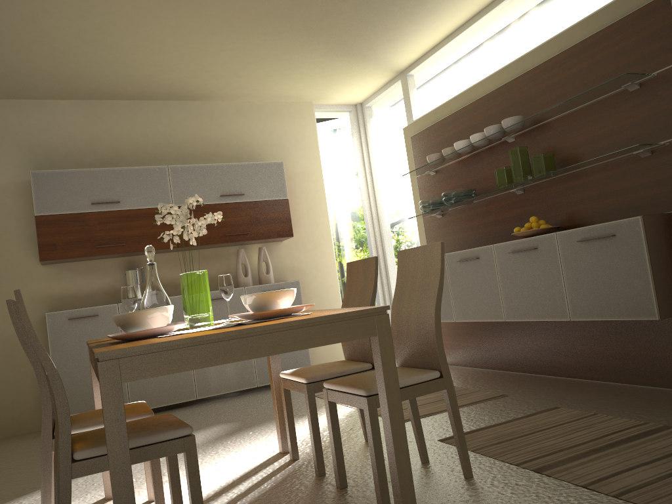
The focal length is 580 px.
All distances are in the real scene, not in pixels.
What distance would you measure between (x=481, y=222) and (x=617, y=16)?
1.85 m

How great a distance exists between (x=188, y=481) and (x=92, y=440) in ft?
1.16

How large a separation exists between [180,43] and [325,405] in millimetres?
3357

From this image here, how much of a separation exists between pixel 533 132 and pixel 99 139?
13.0 ft

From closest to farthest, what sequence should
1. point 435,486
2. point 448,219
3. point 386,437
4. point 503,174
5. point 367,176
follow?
point 386,437 < point 435,486 < point 503,174 < point 448,219 < point 367,176

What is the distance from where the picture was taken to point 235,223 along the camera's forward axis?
18.6 ft

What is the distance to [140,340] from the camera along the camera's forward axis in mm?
2075

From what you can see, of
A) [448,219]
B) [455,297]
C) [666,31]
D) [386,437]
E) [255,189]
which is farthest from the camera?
[255,189]

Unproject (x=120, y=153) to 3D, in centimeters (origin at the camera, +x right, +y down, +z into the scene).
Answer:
(-209, -96, 565)

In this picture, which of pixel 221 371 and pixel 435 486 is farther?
pixel 221 371

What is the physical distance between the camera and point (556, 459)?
100 inches

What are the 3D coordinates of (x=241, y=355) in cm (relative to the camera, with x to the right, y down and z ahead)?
(-31, 34, 189)

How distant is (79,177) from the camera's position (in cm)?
515

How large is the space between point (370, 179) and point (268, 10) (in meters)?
2.80

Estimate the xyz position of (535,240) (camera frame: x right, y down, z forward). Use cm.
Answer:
(133, -8, 389)

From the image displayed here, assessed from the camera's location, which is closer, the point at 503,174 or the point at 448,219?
the point at 503,174

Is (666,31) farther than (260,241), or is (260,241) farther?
(260,241)

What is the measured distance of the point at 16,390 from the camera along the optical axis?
16.6 feet

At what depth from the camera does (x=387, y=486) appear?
226cm

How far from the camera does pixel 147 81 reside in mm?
5343

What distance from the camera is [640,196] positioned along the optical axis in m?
3.53

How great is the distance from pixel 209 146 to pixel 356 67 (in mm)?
1689

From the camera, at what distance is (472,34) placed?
16.4ft
